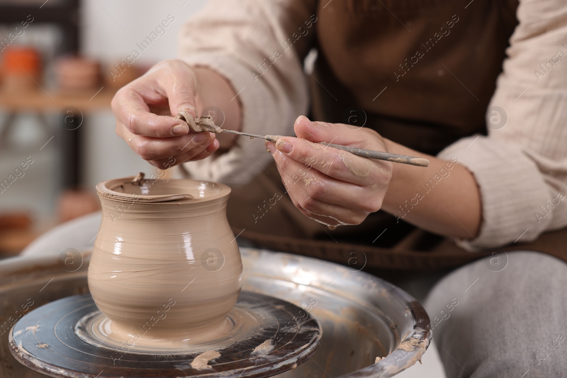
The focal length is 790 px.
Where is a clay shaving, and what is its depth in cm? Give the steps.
Location: (200, 122)
Edges: (177, 114), (222, 130)
Size in the image = sqrt((222 - 177)**2 + (130 - 114)**2) = 48 px
Physical size ~ 3.5 cm
Depth = focal length * physical size / size in the image = 790 * 3.5 / 48 = 57.6 cm
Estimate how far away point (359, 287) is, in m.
0.68
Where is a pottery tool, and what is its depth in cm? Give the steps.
Location: (355, 151)
Edges: (178, 117), (428, 164)
Size in the image = sqrt((428 - 178)**2 + (164 - 117)**2) = 254 px
Physical size ~ 18.1 cm
Depth = focal length * physical size / size in the image = 790 * 18.1 / 254 = 56.3 cm
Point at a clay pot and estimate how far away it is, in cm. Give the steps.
Location: (164, 260)
Edges: (153, 181), (177, 343)
Size in the image = sqrt((177 - 153)**2 + (343 - 181)**2) = 164 px
Physical size ~ 12.0 cm
Depth = focal length * physical size / size in the image = 790 * 12.0 / 164 = 57.8 cm
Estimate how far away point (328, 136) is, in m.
0.57
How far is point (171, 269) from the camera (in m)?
0.57
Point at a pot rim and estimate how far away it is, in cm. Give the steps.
Location: (134, 197)
Edges: (97, 189), (229, 192)
Size in the image = sqrt((229 - 97)**2 + (192 - 189)**2) = 132 px
Physical size ~ 9.8 cm
Depth = focal length * physical size / size in the image = 790 * 9.8 / 132 = 58.7 cm
